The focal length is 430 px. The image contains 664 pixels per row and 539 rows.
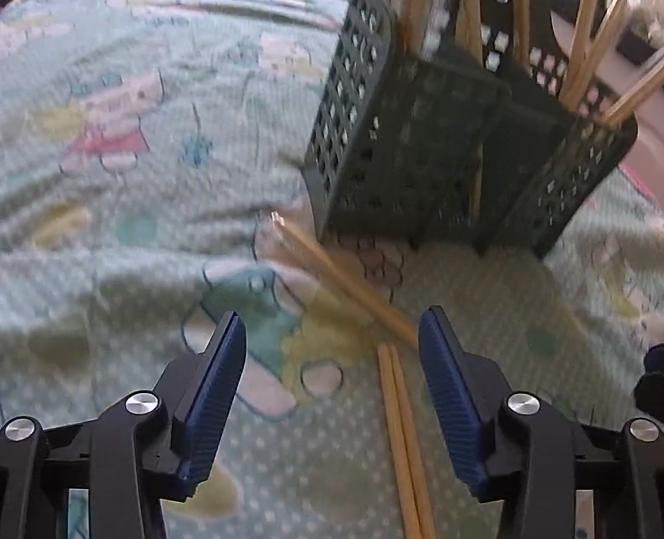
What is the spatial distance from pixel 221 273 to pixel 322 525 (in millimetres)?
113

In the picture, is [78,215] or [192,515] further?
[78,215]

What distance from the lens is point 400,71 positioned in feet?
0.51

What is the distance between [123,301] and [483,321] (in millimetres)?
176

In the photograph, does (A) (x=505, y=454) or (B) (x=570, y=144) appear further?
(B) (x=570, y=144)

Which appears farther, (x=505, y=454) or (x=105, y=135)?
(x=105, y=135)

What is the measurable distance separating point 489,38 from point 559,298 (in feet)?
0.56

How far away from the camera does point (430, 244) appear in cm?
24.7

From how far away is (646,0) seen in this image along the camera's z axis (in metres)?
0.46

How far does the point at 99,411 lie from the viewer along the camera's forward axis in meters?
0.13

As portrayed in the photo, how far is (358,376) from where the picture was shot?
176 millimetres

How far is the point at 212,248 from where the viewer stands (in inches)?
7.66

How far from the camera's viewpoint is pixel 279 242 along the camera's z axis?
21.1cm

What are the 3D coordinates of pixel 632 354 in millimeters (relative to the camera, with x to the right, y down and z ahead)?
(209, 66, 243)

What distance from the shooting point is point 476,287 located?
0.24 meters

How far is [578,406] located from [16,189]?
1.044 feet

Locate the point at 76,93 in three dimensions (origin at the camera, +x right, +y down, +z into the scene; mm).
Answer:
(-172, -113, 231)

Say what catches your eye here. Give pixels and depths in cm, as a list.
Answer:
- bench [14, 168]: 17.9 cm
